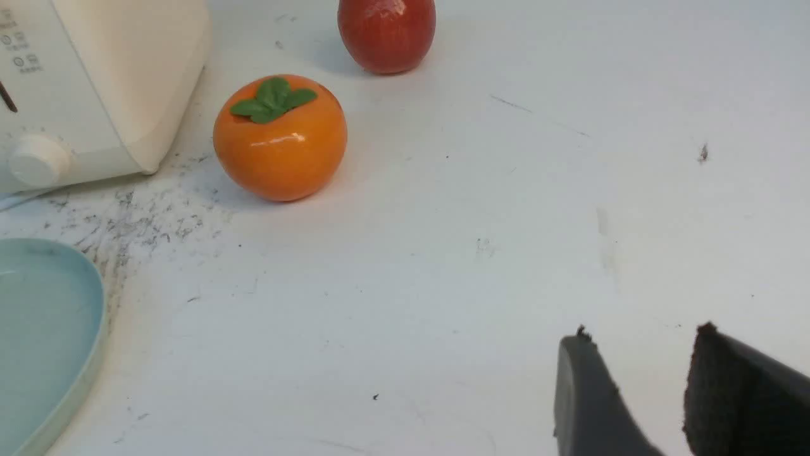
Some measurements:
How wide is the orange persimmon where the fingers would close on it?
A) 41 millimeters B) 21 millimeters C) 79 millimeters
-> C
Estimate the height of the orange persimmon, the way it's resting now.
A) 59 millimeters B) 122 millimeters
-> A
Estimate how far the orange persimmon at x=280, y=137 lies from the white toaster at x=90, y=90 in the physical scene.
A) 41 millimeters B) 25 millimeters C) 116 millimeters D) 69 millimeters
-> C
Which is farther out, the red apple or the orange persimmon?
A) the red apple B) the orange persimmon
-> A
